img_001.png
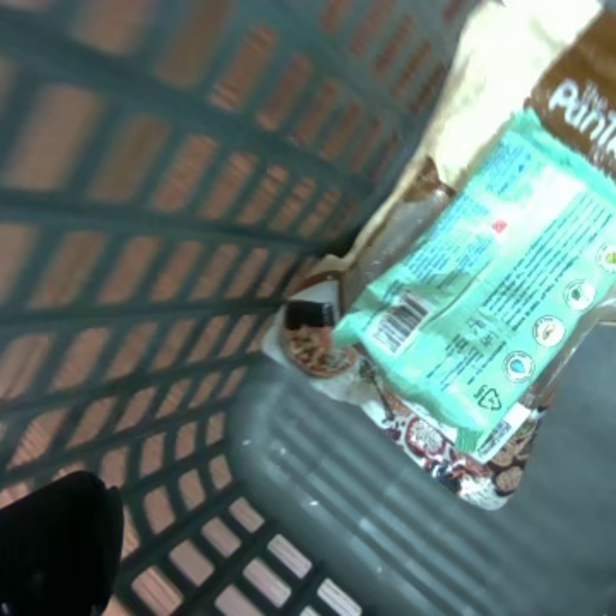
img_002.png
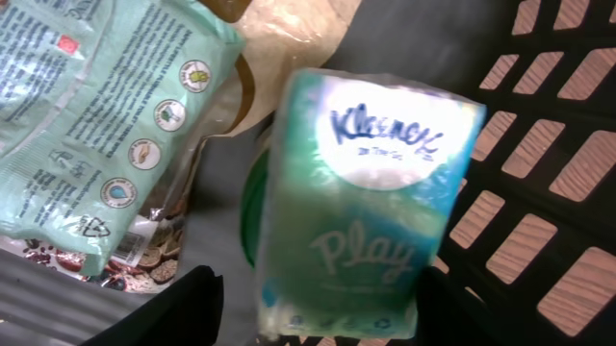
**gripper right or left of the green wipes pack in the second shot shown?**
right

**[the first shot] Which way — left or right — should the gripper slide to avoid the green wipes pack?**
left

